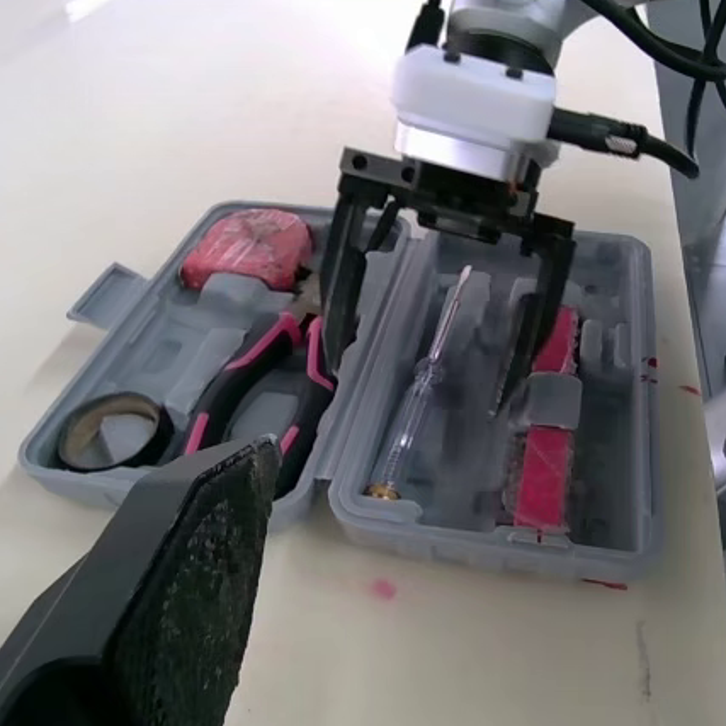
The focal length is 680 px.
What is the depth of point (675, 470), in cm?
26.5
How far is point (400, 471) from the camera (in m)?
0.251
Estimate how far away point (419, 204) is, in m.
0.243
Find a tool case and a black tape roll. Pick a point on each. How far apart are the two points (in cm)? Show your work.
Tool case: at (172, 335), depth ≈ 30.5 cm
Black tape roll: at (80, 429), depth ≈ 26.0 cm
Difference across the image ≈ 4.4 cm
Depth difference = 30.5 − 26.0 = 4.5 cm
Distance = √(difference across the image² + depth difference²) = √(4.4² + 4.5²) = 6.3 cm
